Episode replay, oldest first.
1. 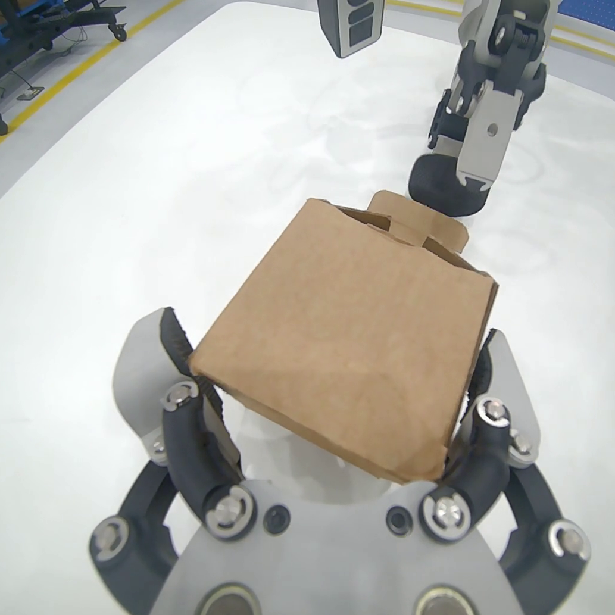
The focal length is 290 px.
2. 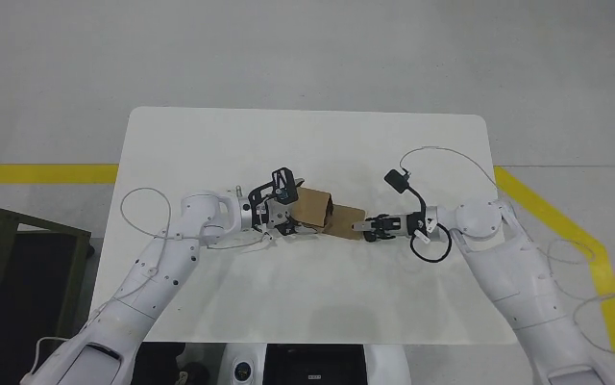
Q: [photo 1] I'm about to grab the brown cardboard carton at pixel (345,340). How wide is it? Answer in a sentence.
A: In reality, the brown cardboard carton at pixel (345,340) is 8.1 cm wide.
